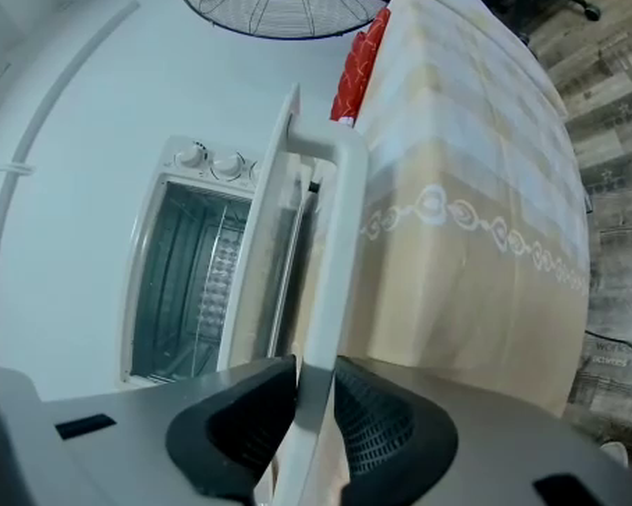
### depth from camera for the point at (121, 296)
Approximately 9.4 inches

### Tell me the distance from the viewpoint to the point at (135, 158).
Approximately 23.0 inches

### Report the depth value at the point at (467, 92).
Approximately 4.1 inches

